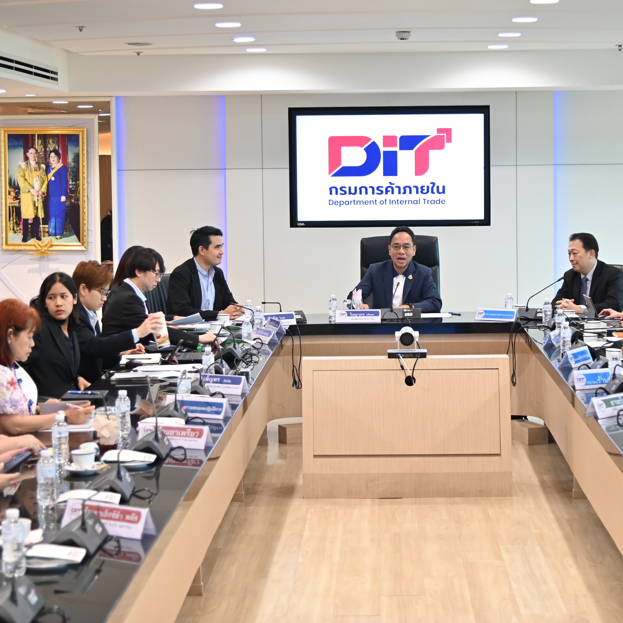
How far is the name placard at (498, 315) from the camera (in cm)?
1013.3
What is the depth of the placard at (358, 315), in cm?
1015.8
